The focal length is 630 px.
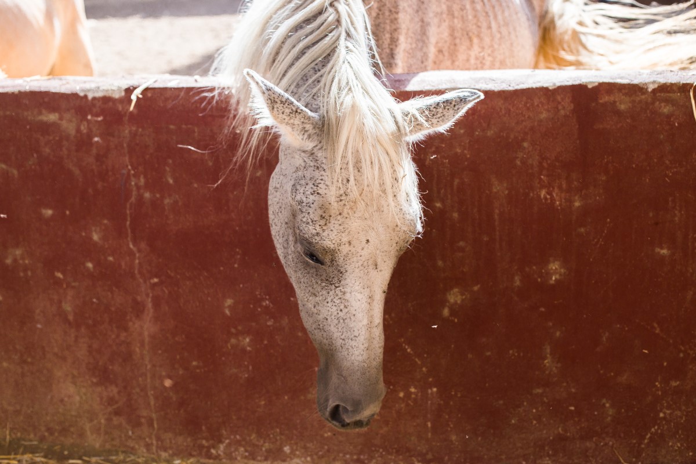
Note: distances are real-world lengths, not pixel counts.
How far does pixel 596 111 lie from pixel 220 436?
1684 mm

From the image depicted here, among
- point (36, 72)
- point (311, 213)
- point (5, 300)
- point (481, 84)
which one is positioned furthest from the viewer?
point (36, 72)

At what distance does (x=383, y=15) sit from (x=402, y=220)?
1174mm

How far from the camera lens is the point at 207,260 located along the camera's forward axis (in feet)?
6.90

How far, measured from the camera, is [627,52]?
341 centimetres

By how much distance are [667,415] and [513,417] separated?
1.66 feet

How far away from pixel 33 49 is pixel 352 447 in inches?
101

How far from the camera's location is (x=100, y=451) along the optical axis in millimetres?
2361

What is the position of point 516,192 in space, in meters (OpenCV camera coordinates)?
(0.52, -0.12, 1.93)

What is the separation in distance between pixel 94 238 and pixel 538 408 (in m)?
1.60

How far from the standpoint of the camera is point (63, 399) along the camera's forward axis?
7.61 ft

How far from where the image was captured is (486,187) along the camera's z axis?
1.93 m

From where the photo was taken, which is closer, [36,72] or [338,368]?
[338,368]

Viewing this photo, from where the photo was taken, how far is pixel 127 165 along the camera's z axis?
2.04m

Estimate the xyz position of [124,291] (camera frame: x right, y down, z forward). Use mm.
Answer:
(-768, 205, 2166)

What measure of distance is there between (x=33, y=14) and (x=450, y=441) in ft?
9.63

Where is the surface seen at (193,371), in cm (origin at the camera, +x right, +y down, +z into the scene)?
(-55, 49, 223)

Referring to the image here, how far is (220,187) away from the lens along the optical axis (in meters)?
2.03

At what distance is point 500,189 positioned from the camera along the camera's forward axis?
6.33 ft

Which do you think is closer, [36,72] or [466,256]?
[466,256]

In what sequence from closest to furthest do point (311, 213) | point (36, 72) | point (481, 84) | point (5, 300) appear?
1. point (311, 213)
2. point (481, 84)
3. point (5, 300)
4. point (36, 72)

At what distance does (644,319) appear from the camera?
202cm

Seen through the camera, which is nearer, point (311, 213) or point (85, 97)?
point (311, 213)
